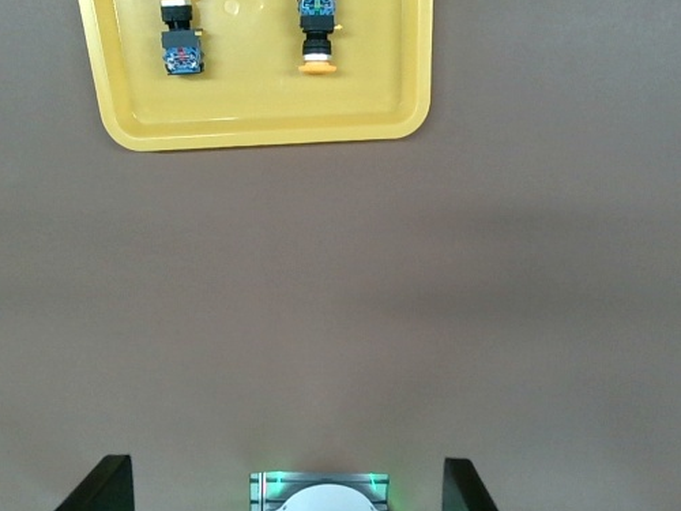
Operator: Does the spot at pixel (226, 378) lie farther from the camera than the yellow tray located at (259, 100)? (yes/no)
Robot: yes
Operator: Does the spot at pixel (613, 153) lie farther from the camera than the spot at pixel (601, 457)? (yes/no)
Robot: no
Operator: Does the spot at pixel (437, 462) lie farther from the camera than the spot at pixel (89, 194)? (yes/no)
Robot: yes
